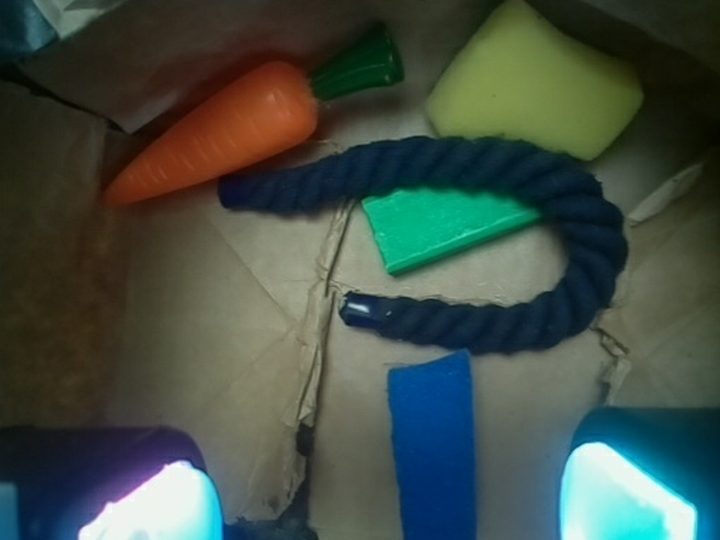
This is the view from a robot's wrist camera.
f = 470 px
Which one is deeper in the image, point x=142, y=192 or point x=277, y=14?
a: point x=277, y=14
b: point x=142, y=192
b
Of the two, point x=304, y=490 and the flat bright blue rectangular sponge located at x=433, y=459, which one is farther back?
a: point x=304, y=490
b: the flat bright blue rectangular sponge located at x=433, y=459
a
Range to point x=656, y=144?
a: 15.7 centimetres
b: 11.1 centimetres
a
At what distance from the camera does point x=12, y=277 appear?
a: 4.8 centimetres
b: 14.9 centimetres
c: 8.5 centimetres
b
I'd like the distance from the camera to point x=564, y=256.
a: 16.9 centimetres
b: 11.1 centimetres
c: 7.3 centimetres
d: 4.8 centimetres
a
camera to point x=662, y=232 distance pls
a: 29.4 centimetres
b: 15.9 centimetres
b
